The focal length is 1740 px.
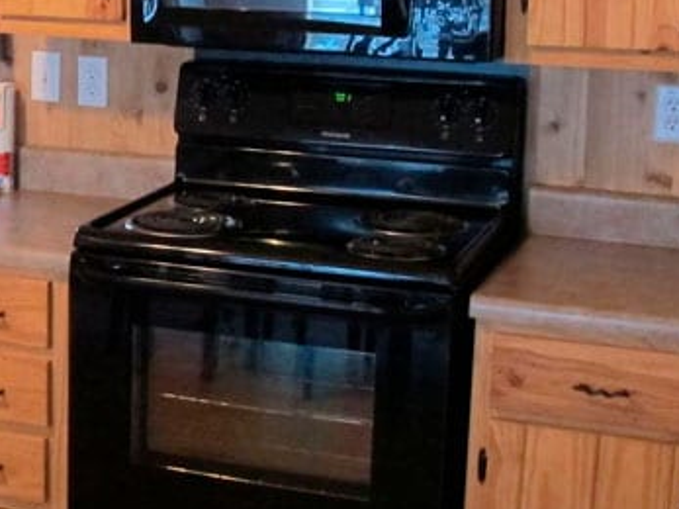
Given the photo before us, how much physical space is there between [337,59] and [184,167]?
0.41m

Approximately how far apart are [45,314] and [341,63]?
832mm

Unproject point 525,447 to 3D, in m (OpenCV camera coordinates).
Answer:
(0.33, 0.35, 3.23)

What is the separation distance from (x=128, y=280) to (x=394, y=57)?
2.23 ft

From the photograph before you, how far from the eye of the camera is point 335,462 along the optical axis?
10.8 ft

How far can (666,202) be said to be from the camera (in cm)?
361

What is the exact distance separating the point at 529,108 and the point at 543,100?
0.10ft

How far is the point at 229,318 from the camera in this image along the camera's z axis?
3.30 meters

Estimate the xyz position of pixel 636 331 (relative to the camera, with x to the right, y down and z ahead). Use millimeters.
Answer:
(507, 132, 3126)

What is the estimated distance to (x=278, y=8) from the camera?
3.44 metres

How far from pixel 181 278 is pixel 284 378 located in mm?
270

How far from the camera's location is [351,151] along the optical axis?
369 centimetres

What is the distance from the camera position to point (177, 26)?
11.4 ft

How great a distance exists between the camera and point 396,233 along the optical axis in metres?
3.43

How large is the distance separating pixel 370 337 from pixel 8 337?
774 mm

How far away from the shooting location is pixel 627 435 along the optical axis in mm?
3181

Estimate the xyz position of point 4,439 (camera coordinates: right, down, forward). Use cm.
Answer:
(-69, 38, 355)

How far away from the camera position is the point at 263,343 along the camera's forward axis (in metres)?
3.29
